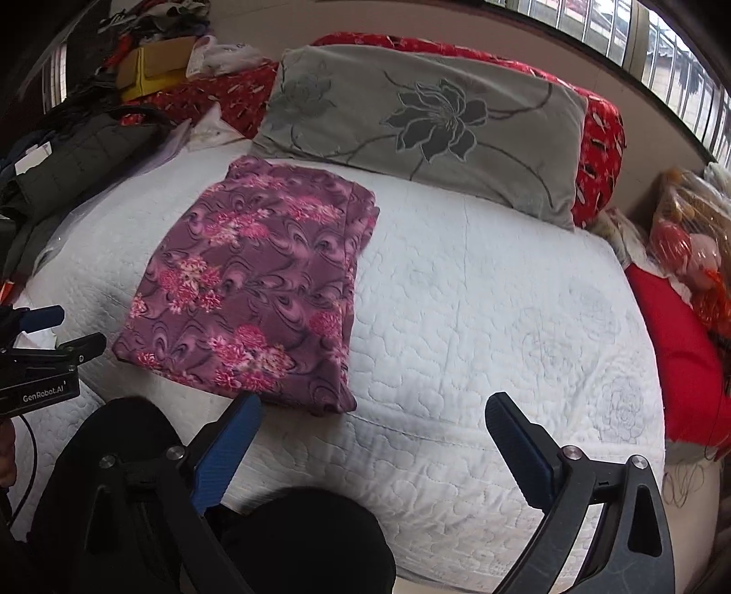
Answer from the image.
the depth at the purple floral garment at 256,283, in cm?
Somewhere near 21.1 centimeters.

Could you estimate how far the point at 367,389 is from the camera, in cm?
It's roughly 20.1 centimeters from the lens.

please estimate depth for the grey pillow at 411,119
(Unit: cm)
Close to 36.1 centimeters.

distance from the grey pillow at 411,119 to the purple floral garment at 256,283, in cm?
Best guess: 35.3 centimeters.

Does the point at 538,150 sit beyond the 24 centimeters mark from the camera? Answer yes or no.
yes

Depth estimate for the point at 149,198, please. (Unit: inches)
About 13.1 inches.

